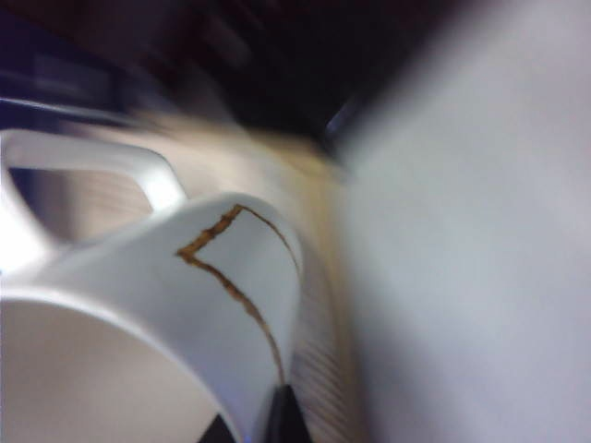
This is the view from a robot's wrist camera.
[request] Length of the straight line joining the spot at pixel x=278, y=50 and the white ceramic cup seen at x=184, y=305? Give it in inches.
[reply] 10.2 in or so.
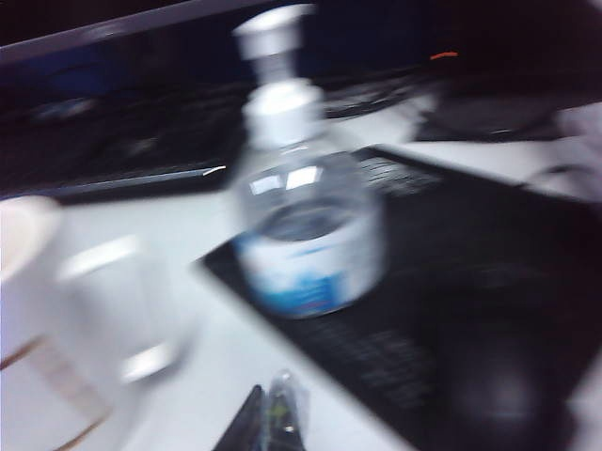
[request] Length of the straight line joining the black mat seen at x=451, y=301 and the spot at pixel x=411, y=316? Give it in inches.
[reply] 1.6 in or so.
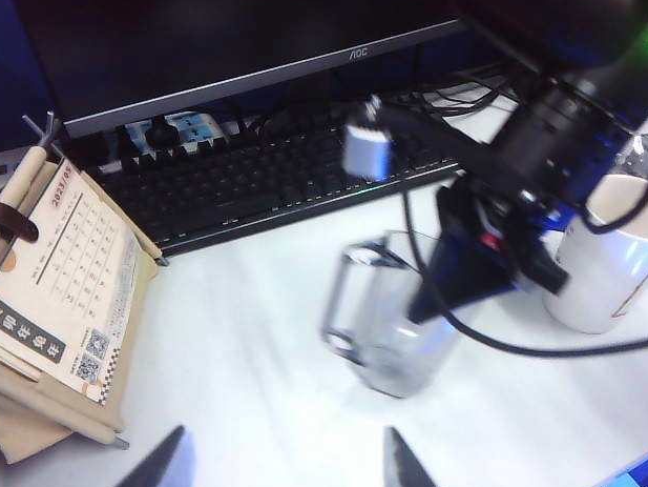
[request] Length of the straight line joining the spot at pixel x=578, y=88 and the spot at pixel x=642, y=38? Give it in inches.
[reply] 1.2 in or so.
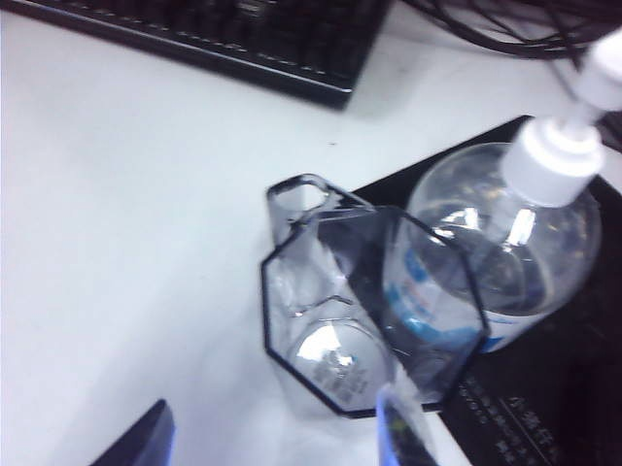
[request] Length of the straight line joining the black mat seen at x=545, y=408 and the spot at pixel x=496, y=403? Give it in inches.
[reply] 1.1 in or so.
